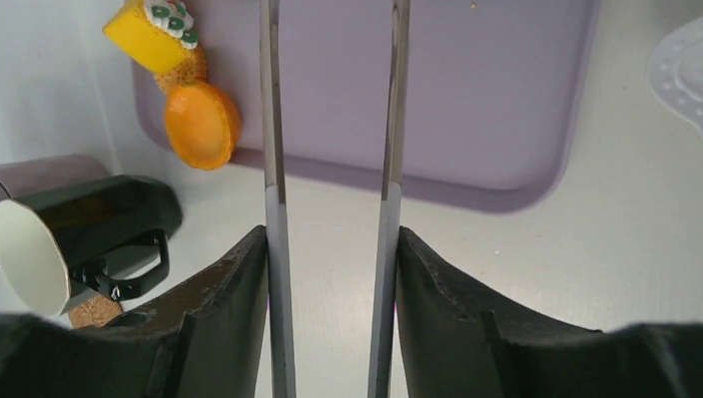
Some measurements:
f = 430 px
<question>does the surface at (348, 174) exceed 600 millimetres in distance from the camera
Answer yes or no.</question>
<answer>no</answer>
<question>Given the pastries located at (201, 124) and the lilac tray located at (491, 64), return the one farther from the camera.</question>
<answer>the pastries</answer>
<question>i need the depth for the surface at (307, 392)
Roughly is fine.</question>
<answer>358 millimetres</answer>
<question>Can you tell how far the surface at (5, 174) is from the camera? Roughly is fine.</question>
<answer>323 millimetres</answer>
<question>Give me the range from the camera to the surface at (504, 337). Roughly is fine.</question>
<answer>61 millimetres</answer>
<question>In this picture, how far from the camera is the surface at (229, 345)? Roughly is fine.</question>
<answer>86 millimetres</answer>
<question>The surface at (698, 197) and the surface at (192, 259): which of them is farther from the lens?</question>
<answer>the surface at (192, 259)</answer>
